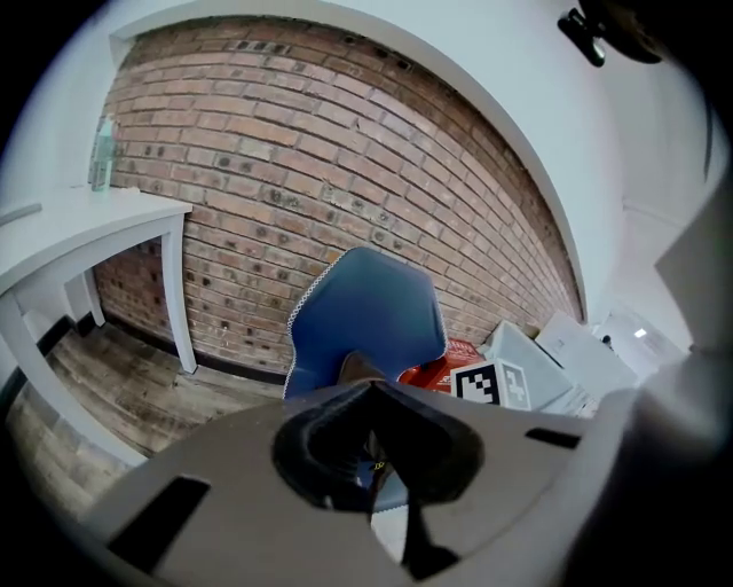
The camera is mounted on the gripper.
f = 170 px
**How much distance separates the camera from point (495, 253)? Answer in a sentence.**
The depth is 70.3 cm.

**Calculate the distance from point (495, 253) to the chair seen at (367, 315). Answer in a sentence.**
My estimate is 70.7 cm.

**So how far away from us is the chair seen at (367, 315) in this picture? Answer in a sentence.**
It's roughly 44.3 cm from the lens.

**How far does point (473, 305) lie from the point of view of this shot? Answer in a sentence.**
The depth is 82.5 cm.

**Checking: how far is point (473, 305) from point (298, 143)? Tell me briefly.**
Best guess: 100.3 cm.

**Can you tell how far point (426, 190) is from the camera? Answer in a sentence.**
Its depth is about 51.9 cm.

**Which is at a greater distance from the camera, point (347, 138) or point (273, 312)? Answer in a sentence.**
I'd go with point (273, 312).

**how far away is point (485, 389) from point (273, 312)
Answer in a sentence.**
I get 67.1 cm.

